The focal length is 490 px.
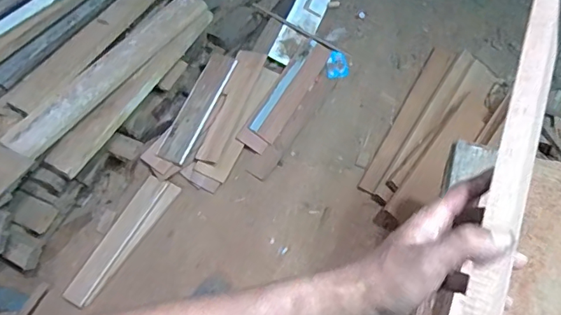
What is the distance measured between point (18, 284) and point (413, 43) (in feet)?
5.044

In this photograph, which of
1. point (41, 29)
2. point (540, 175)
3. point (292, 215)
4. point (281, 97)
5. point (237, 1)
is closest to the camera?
point (540, 175)

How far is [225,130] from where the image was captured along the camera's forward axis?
1675 millimetres

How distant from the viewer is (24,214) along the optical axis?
1452 millimetres

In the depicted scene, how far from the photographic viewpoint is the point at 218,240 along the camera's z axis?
157.3 centimetres

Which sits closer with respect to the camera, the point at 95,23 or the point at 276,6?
the point at 95,23

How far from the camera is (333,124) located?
1.697 metres

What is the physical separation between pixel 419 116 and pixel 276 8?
2.467 feet

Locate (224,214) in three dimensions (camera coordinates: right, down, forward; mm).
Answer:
(-181, 185, 1605)

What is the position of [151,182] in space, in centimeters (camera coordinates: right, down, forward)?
(-43.0, 8.1, 165.2)

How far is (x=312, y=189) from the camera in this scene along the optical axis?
1.605 metres

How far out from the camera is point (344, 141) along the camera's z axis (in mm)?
1663

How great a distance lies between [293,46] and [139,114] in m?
0.670

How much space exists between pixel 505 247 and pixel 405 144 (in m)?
1.320

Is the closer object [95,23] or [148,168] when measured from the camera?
[95,23]

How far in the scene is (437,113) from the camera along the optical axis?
1649 mm

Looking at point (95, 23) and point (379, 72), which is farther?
point (379, 72)

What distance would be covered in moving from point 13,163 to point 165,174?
495 mm

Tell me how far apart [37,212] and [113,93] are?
1.376 ft

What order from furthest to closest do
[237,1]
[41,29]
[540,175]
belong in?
[237,1], [41,29], [540,175]

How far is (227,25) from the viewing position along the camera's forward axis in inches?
74.05

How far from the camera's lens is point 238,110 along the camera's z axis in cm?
170.1

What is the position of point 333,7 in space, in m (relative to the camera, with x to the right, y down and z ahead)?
(0.223, -0.627, 2.000)
